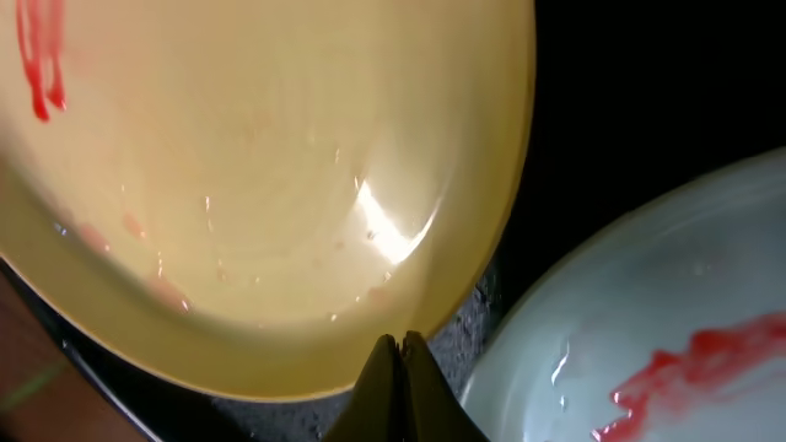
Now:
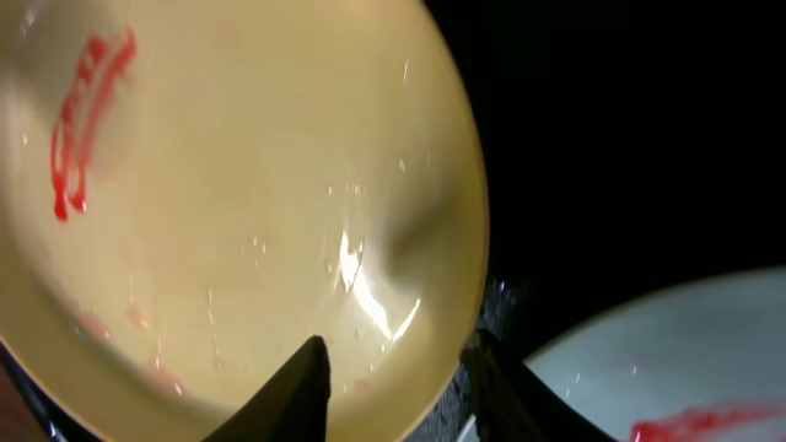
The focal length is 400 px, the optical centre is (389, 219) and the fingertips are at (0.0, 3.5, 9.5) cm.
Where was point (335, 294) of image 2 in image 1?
[345, 187]
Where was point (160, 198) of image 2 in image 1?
[145, 81]
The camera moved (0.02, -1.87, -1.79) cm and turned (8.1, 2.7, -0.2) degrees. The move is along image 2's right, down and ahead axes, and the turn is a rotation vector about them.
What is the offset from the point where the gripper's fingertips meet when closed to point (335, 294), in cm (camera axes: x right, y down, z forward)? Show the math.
Match in image 1: (345, 187)
Lens distortion: small
Without the rotation = (345, 187) rotated by (-8.1, -2.7, 0.2) degrees = (326, 243)
Disparity in y = 243 − 294 = -51 px
Pixels from centre = 243 − 219 = 24 px
Depth = (focal length × move down − pixels from centre × move ahead) / disparity = (400 × (-1.87) − 24 × (-1.79)) / (-51) = (-748 − (-42.96)) / (-51) = -705.04 / (-51) = 13.8 cm
Right of the camera = (x − centre x) × depth / focal length = (335 − 389) × 13.8 / 400 = -1.9 cm
Down from the camera = (y − centre y) × depth / focal length = (294 − 219) × 13.8 / 400 = 2.6 cm
From the fingertips = (right, down, depth) − fingertips = (-1.9, 2.6, 13.8) − (0.0, 3.5, 9.5) = (-1.9, -0.9, 4.3) cm
Between the fingers? no
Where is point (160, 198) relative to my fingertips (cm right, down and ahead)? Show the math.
Match in image 1: (145, 81)
Lens distortion: small
Without the rotation = (145, 81) rotated by (-8.1, -2.7, 0.2) degrees = (129, 138)
Disparity in y = 138 − 198 = -60 px
Pixels from centre = 138 − 219 = -81 px
Depth = (focal length × move down − pixels from centre × move ahead) / disparity = (400 × (-1.87) − (-81) × (-1.79)) / (-60) = (-748 − 144.99) / (-60) = -892.99 / (-60) = 14.9 cm
Right of the camera = (x − centre x) × depth / focal length = (160 − 389) × 14.9 / 400 = -8.5 cm
Down from the camera = (y − centre y) × depth / focal length = (198 − 219) × 14.9 / 400 = -0.8 cm
From the fingertips = (right, down, depth) − fingertips = (-8.5, -0.8, 14.9) − (0.0, 3.5, 9.5) = (-8.5, -4.3, 5.4) cm
Between the fingers? no
